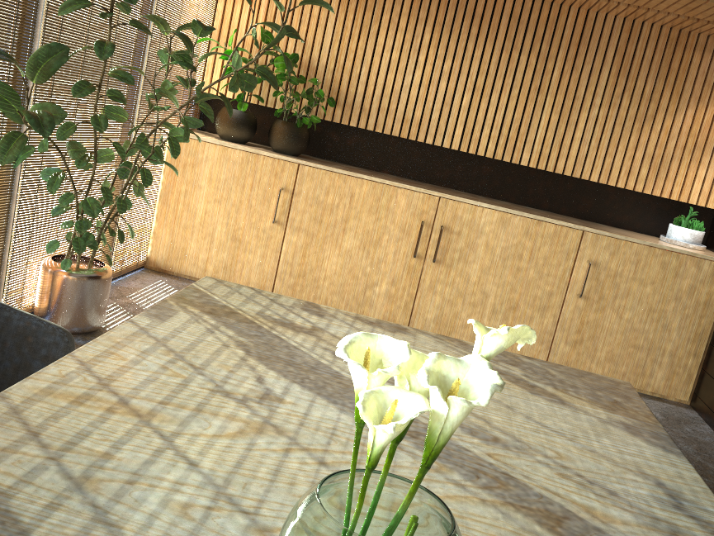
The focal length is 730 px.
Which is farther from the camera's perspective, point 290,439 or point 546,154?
point 546,154

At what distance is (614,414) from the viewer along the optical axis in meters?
2.55

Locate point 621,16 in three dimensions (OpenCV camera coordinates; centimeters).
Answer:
(228, -217, 626)

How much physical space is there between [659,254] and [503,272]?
49.8 inches

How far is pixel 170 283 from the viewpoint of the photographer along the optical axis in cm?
631

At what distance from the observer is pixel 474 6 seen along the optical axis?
21.1 ft

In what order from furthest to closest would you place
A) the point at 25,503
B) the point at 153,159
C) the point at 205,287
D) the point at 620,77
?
1. the point at 620,77
2. the point at 153,159
3. the point at 205,287
4. the point at 25,503

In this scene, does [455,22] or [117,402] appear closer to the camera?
[117,402]

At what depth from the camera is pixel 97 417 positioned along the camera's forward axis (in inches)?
66.3

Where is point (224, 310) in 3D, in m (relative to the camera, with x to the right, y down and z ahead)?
(-0.49, 0.16, 2.71)

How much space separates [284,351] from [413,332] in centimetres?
75

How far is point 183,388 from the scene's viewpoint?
6.39 ft

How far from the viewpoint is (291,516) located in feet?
3.61

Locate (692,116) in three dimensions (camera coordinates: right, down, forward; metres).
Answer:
(2.94, -1.33, 6.38)

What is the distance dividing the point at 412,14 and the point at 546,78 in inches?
52.0

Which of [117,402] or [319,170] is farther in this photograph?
[319,170]

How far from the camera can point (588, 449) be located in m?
2.17

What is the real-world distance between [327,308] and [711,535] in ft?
5.48

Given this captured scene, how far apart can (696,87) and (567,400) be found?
4810mm

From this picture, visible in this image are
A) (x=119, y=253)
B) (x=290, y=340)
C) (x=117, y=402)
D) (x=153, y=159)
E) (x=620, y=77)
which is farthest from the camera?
(x=620, y=77)

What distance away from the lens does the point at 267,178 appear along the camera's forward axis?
6312 millimetres

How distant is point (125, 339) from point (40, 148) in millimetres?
2237

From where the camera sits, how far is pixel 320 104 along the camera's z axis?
22.1 feet
